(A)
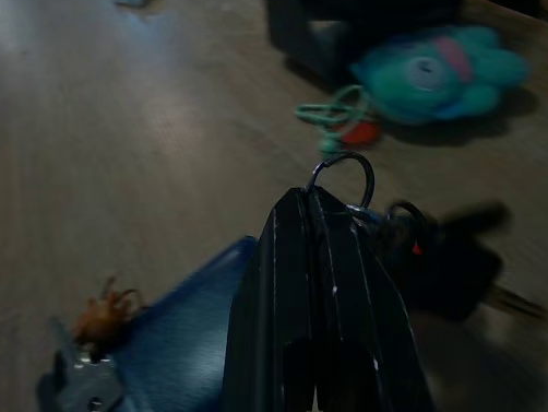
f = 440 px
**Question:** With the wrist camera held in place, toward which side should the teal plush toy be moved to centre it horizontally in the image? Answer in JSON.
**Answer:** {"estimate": "left"}

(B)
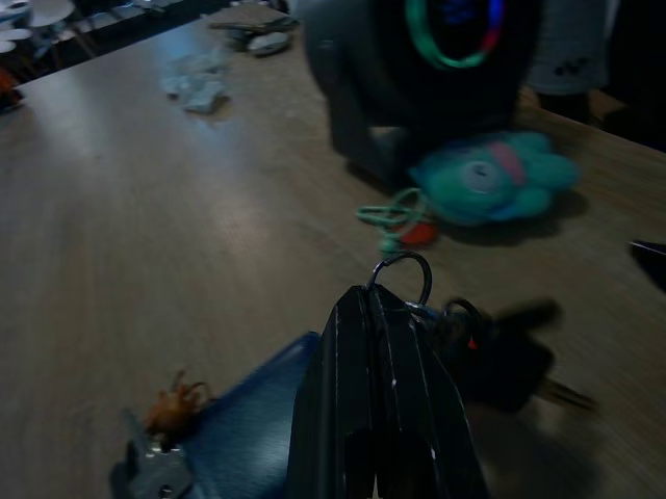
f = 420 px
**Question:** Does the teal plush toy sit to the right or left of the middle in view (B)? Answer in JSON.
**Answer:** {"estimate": "right"}

